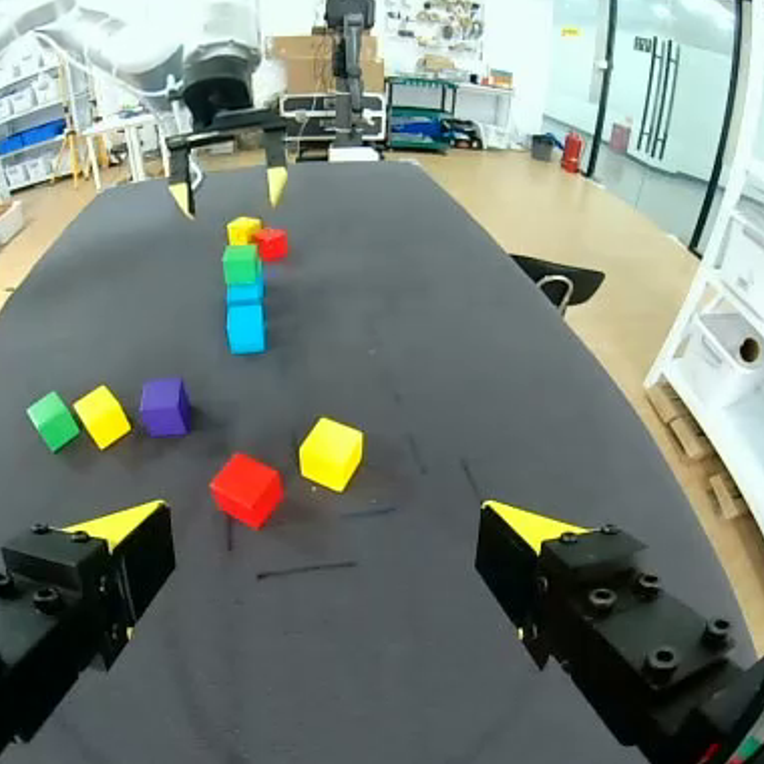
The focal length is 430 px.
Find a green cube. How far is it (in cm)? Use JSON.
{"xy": [53, 419], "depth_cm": 26.6}
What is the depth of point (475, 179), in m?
3.21
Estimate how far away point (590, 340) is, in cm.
164.4
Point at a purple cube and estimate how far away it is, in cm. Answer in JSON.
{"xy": [163, 403], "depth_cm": 28.1}
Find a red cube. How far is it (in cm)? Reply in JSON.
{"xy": [244, 485], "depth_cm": 23.6}
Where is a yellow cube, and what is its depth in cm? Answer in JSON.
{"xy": [334, 445], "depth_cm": 25.9}
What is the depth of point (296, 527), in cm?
24.6
